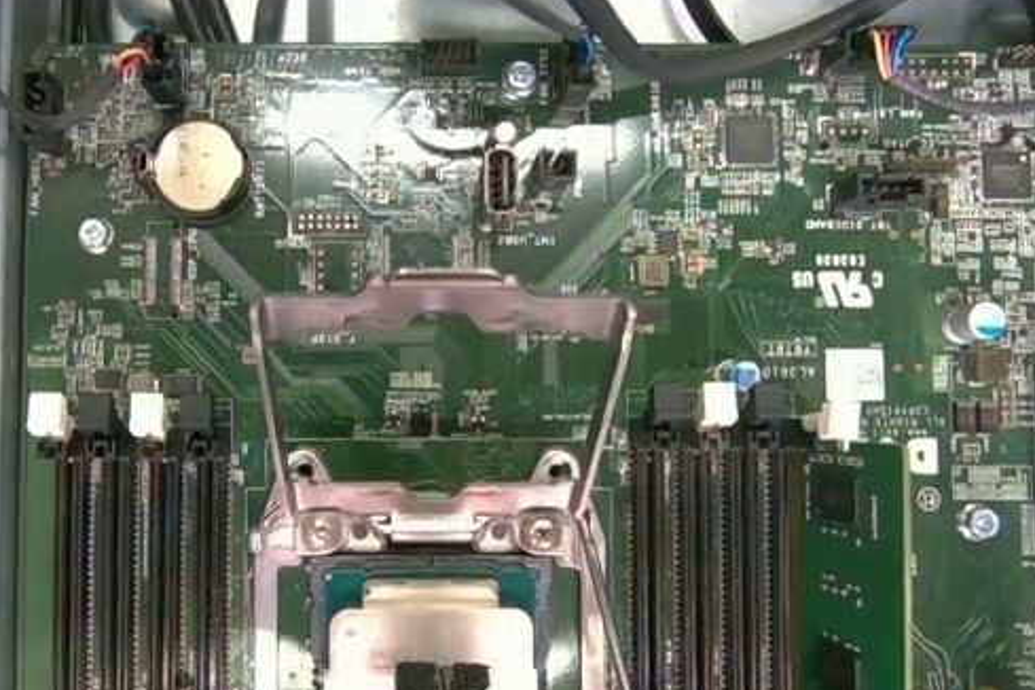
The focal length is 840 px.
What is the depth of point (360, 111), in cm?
18.8
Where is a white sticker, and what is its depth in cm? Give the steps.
Location: (854, 369)
Endpoints: (826, 374), (883, 374)
Size in pixels = 883 − 826 = 57 px
Real size ≈ 1.3 cm
Depth = focal length × real size ÷ size in pixels = 840 × 1.3 ÷ 57 = 19.2 cm
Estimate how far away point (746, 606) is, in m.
0.179
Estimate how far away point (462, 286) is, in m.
0.126
